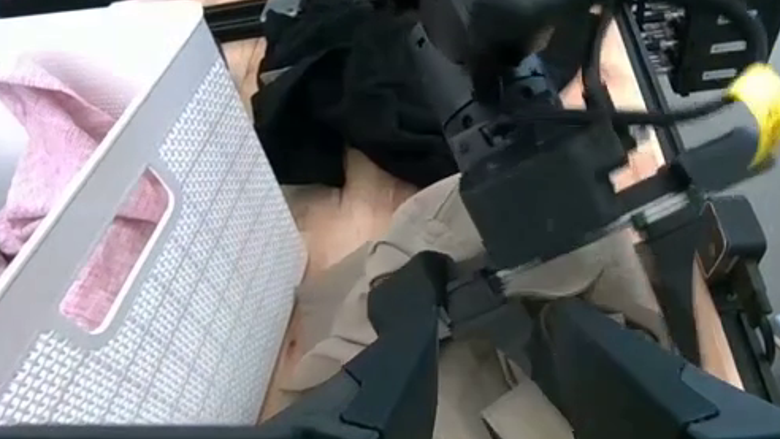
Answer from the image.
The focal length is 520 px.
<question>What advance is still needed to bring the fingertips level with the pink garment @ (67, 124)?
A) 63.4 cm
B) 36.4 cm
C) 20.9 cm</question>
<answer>C) 20.9 cm</answer>
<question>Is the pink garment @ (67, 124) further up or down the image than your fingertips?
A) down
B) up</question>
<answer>B) up</answer>
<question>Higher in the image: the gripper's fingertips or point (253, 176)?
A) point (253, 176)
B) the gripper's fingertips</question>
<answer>A) point (253, 176)</answer>
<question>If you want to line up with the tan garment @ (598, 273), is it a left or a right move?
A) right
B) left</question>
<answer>A) right</answer>
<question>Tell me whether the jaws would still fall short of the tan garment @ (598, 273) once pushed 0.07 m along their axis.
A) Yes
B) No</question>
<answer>A) Yes</answer>
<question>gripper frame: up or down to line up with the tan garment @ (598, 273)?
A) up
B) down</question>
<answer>B) down</answer>
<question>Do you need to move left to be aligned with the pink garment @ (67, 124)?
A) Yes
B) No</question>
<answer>A) Yes</answer>
